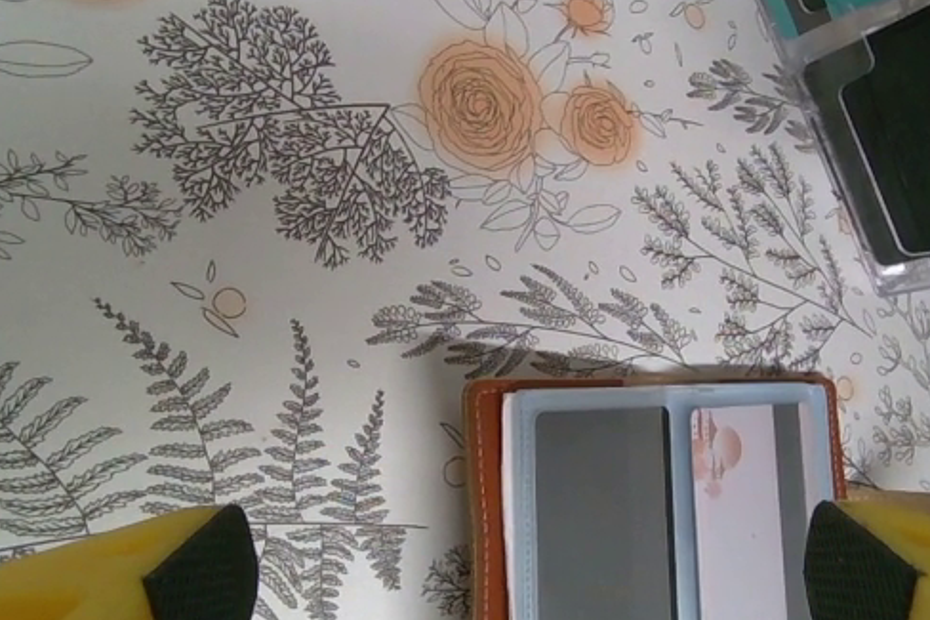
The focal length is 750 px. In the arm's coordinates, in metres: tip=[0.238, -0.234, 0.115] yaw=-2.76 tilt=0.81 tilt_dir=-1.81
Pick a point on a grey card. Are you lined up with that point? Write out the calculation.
Grey card: at (603, 550)
Where the gripper would land if lowered vertically: (312, 476)
Offset right in the image ≈ 0.073 m
Offset up in the image ≈ -0.022 m
Image right, in the arm's axes = (cos(yaw), sin(yaw)) = (cos(-2.76), sin(-2.76)) = (-0.928, -0.372)
Image up, in the arm's axes = (-sin(yaw), cos(yaw)) = (0.372, -0.928)
Move = offset right · image right + offset up · image up = 0.073 · (-0.928, -0.372) + (-0.022) · (0.372, -0.928) = (-0.076, -0.007) m
Goal = tip + move = (0.238, -0.234) + (-0.076, -0.007) = (0.162, -0.241) m
Distance to move = √((-0.076)² + (-0.007)²) = 0.076 m
Lined up (within 0.02 m)? 0.076 ≥ 0.02, so no
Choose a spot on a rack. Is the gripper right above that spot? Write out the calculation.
Rack: at (929, 56)
Where the gripper would land if lowered vertically: (312, 476)
Offset right in the image ≈ 0.198 m
Offset up in the image ≈ 0.134 m
Image right, in the arm's axes = (cos(yaw), sin(yaw)) = (cos(-2.76), sin(-2.76)) = (-0.928, -0.372)
Image up, in the arm's axes = (-sin(yaw), cos(yaw)) = (0.372, -0.928)
Move = offset right · image right + offset up · image up = 0.198 · (-0.928, -0.372) + 0.134 · (0.372, -0.928) = (-0.134, -0.198) m
Goal = tip + move = (0.238, -0.234) + (-0.134, -0.198) = (0.104, -0.432) m
Distance to move = √((-0.134)² + (-0.198)²) = 0.239 m
Lined up (within 0.02 m)? 0.239 ≥ 0.02, so no
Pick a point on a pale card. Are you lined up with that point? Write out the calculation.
Pale card: at (748, 542)
Where the gripper would land if lowered vertically: (312, 476)
Offset right in the image ≈ 0.131 m
Offset up in the image ≈ -0.027 m
Image right, in the arm's axes = (cos(yaw), sin(yaw)) = (cos(-2.76), sin(-2.76)) = (-0.928, -0.372)
Image up, in the arm's axes = (-sin(yaw), cos(yaw)) = (0.372, -0.928)
Move = offset right · image right + offset up · image up = 0.131 · (-0.928, -0.372) + (-0.027) · (0.372, -0.928) = (-0.132, -0.024) m
Goal = tip + move = (0.238, -0.234) + (-0.132, -0.024) = (0.106, -0.258) m
Distance to move = √((-0.132)² + (-0.024)²) = 0.134 m
Lined up (within 0.02 m)? 0.134 ≥ 0.02, so no
